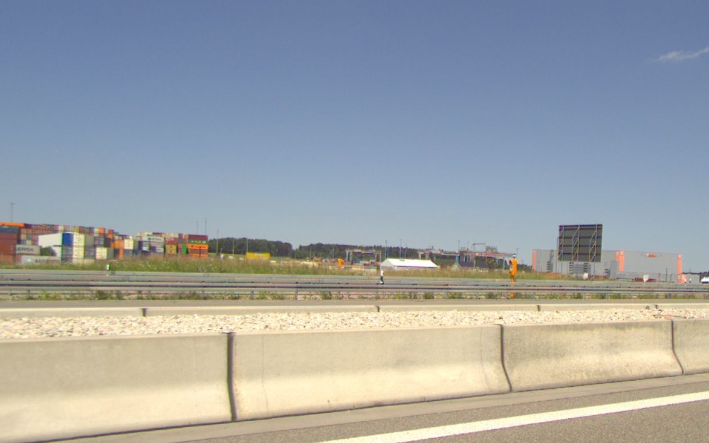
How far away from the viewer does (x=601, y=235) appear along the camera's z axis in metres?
52.4

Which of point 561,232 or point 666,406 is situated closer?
point 666,406

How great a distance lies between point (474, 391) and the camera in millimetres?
6995

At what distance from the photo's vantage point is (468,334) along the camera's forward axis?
23.8 feet

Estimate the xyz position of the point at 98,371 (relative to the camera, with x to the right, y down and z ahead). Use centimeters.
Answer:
(-226, 129, 536)

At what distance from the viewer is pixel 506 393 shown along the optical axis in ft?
22.7

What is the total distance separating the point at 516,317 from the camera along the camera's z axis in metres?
8.55

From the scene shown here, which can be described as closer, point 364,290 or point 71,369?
point 71,369

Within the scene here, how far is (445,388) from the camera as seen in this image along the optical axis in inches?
268

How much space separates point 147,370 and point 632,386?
593cm

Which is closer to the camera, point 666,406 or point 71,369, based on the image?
point 71,369

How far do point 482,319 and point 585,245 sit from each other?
161ft

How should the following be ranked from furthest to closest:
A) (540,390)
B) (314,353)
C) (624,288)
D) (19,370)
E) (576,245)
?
(576,245), (624,288), (540,390), (314,353), (19,370)

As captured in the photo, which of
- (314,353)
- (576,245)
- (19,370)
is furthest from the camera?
(576,245)

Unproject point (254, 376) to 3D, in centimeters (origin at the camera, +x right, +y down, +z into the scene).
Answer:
(-100, 151, 597)

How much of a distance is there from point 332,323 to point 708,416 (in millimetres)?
4261

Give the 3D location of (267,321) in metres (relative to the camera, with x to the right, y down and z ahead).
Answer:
(-1.04, 1.16, 7.18)

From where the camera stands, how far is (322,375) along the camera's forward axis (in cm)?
630

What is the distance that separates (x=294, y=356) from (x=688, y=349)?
22.2ft

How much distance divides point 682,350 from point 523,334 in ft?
11.1

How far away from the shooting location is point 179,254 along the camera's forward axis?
4046 centimetres

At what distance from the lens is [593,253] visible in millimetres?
52366

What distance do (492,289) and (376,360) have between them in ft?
84.6
